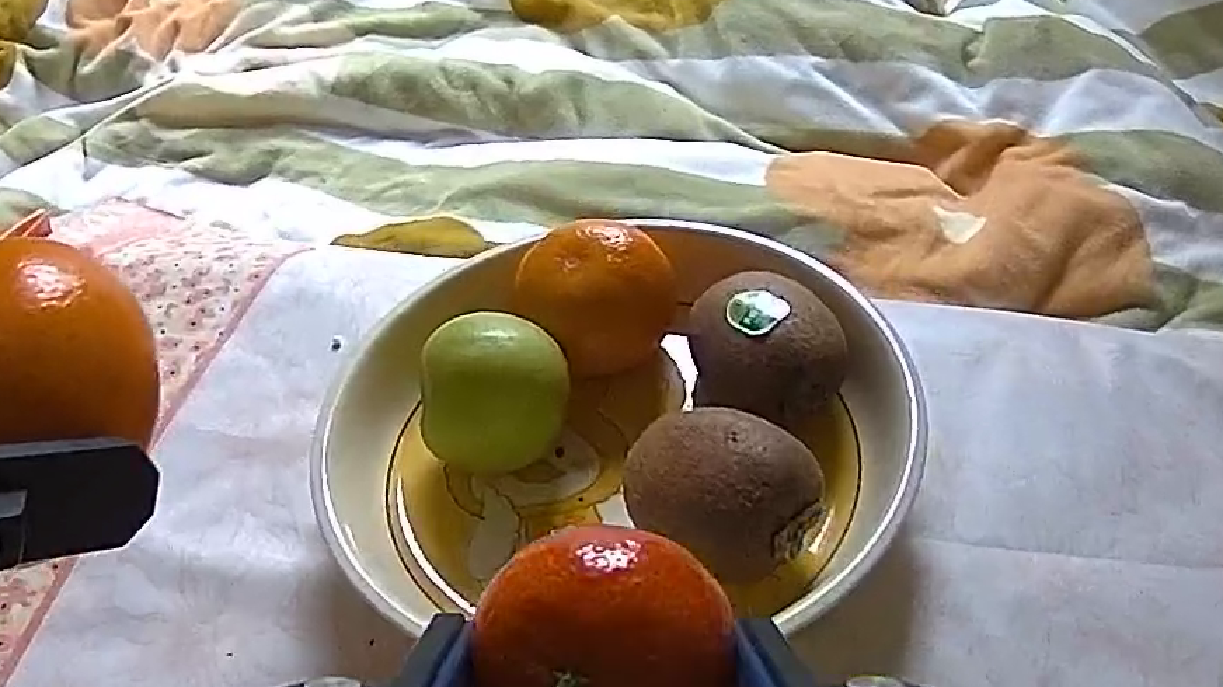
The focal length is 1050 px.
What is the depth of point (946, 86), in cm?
79.3
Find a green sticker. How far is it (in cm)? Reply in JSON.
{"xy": [755, 311], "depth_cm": 34.6}
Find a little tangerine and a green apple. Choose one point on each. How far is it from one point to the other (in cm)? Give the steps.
Little tangerine: at (591, 279), depth: about 36.2 cm
Green apple: at (497, 382), depth: about 33.4 cm
Difference in the image plane: about 4.7 cm
Depth difference = 36.2 - 33.4 = 2.8 cm
Distance = sqrt(difference in the image plane^2 + depth difference^2) = sqrt(4.7^2 + 2.8^2) = 5.5 cm
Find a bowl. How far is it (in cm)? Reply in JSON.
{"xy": [420, 533], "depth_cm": 34.7}
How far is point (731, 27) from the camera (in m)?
0.869
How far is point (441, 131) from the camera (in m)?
0.891
